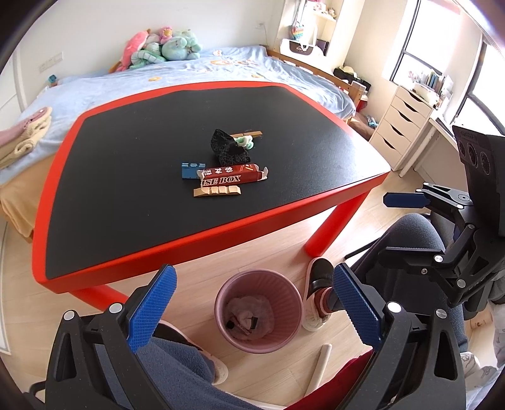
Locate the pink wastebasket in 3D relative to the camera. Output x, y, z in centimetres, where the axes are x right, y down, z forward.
7.7, 22.1, 49.2
